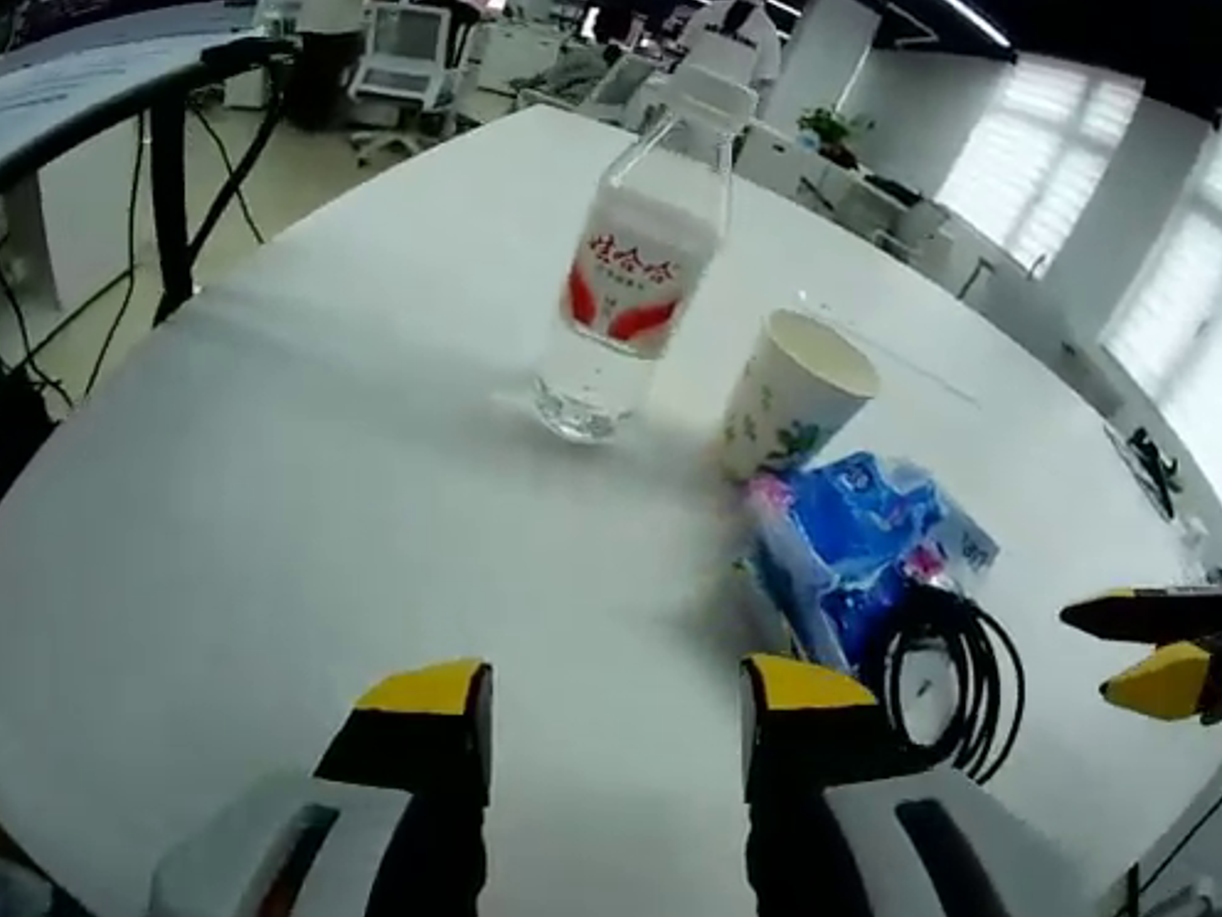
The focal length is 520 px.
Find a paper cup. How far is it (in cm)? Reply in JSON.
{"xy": [789, 395], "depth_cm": 23.3}
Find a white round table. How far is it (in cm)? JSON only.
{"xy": [304, 513], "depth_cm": 17.7}
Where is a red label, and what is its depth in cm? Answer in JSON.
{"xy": [619, 292], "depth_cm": 19.8}
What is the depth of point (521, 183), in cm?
50.4
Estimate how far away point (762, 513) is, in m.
0.22
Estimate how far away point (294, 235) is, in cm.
30.7
